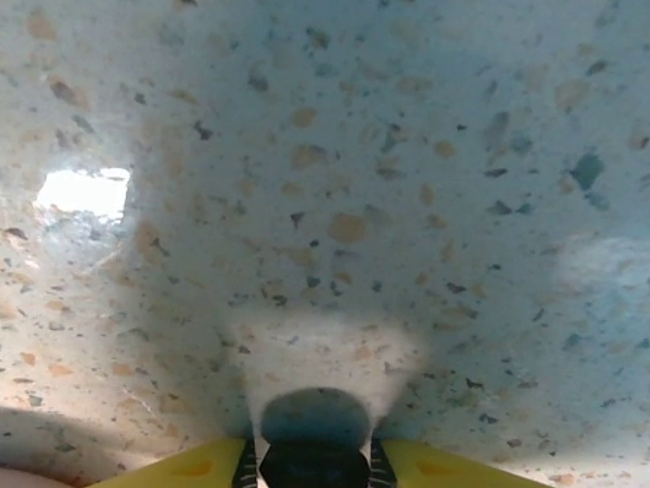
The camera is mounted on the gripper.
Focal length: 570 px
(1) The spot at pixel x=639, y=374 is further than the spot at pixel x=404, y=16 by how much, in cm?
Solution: 2.7 cm, approximately.
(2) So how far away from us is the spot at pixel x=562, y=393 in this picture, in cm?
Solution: The camera is 8.3 cm from the spot at pixel x=562, y=393.
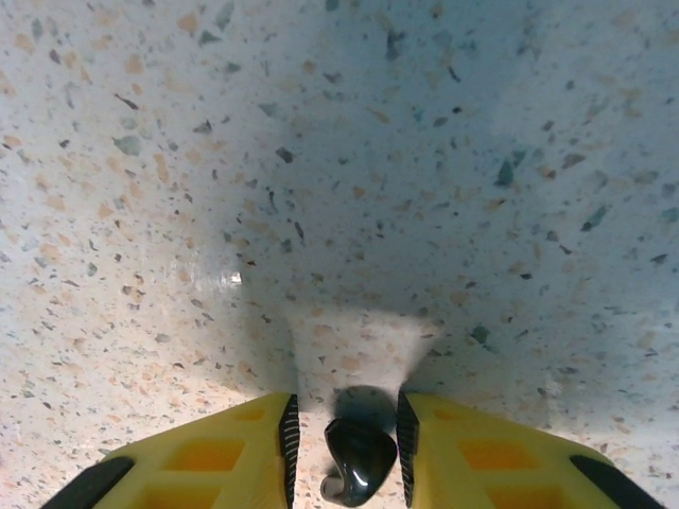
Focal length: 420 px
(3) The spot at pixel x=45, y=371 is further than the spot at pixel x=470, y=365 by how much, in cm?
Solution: 2.1 cm, approximately.
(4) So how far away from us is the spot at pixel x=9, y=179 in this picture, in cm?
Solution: The camera is 7.7 cm from the spot at pixel x=9, y=179.
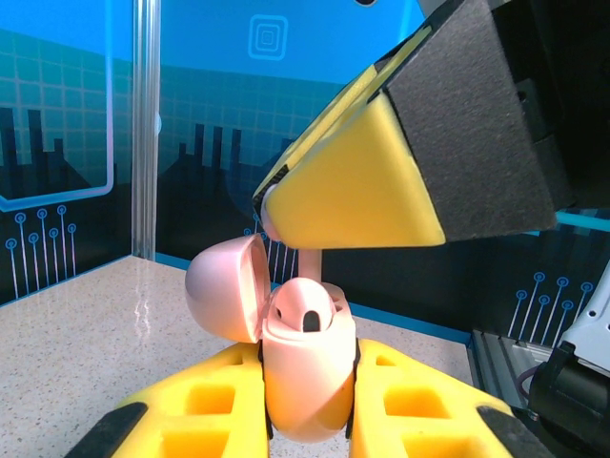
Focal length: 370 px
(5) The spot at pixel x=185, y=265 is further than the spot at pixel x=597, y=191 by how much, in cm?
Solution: 74.7 cm, approximately.
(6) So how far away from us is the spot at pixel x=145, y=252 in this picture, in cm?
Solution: The camera is 85.8 cm from the spot at pixel x=145, y=252.
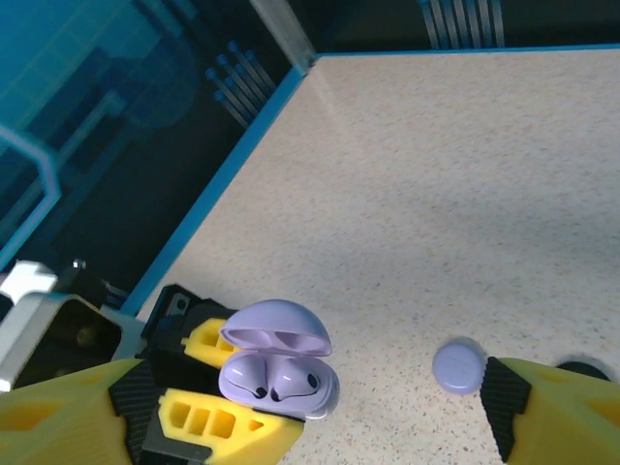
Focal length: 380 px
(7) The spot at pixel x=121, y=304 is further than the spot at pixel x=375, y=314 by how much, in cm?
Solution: 28.3 cm, approximately.
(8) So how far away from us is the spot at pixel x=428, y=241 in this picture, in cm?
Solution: The camera is 47.2 cm from the spot at pixel x=428, y=241.
